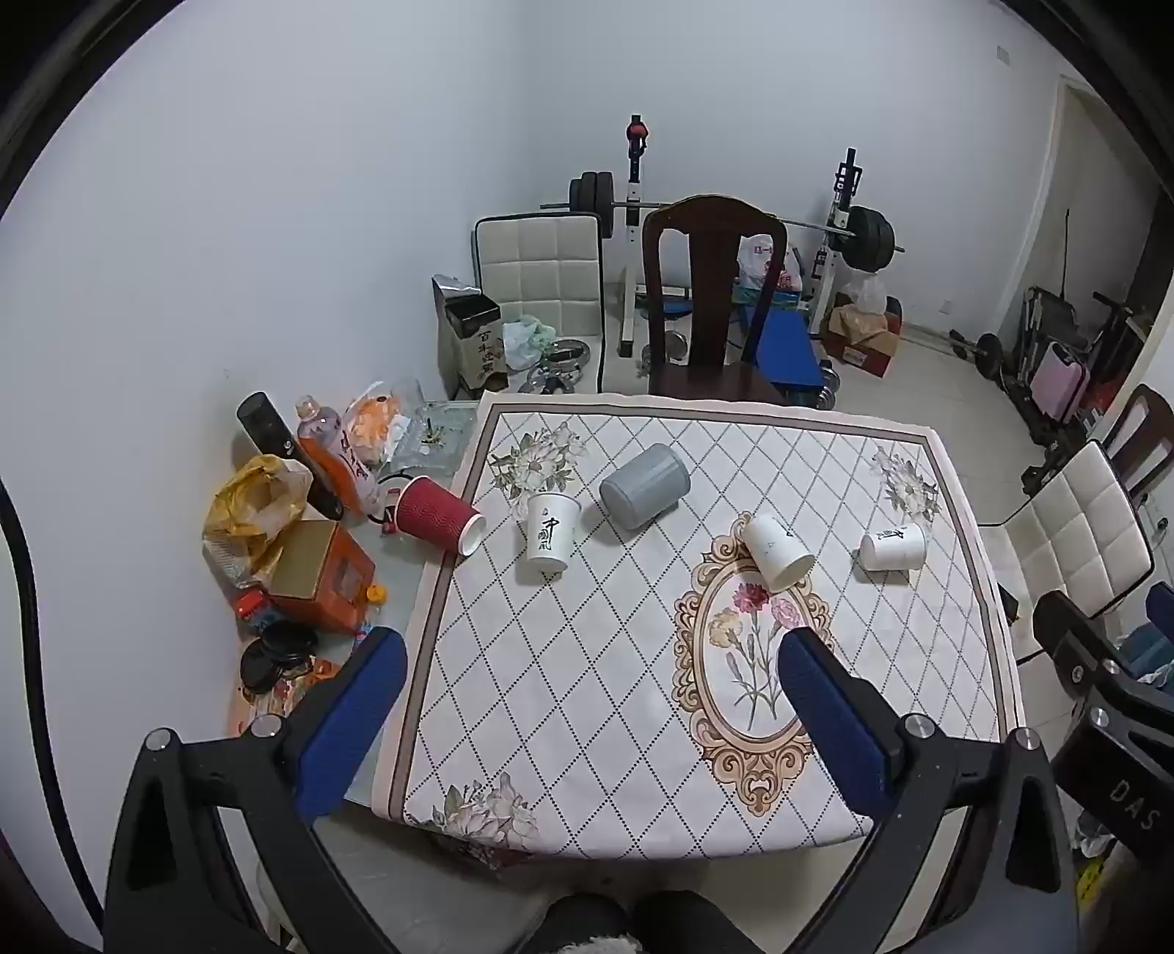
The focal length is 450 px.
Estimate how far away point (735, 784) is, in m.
0.412
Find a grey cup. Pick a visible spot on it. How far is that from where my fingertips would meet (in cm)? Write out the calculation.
Where the fingertips would meet: pixel (589, 614), depth ≈ 13.1 cm
Grey cup: pixel (654, 478), depth ≈ 58.2 cm
Forward = object depth − fingertip depth = 58.2 − 13.1 = 45.1 cm
Right of the fingertips ≈ 8.3 cm
Down from the fingertips ≈ -5.9 cm
Straight-line distance = √(forward² + right² + down²) = √(45.1² + 8.3² + (-5.9)²) = 46.2 cm
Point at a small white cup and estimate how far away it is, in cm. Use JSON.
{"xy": [899, 548], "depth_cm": 51.7}
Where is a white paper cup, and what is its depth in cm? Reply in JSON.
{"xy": [780, 555], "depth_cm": 51.7}
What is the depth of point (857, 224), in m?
1.502
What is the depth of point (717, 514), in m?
0.633
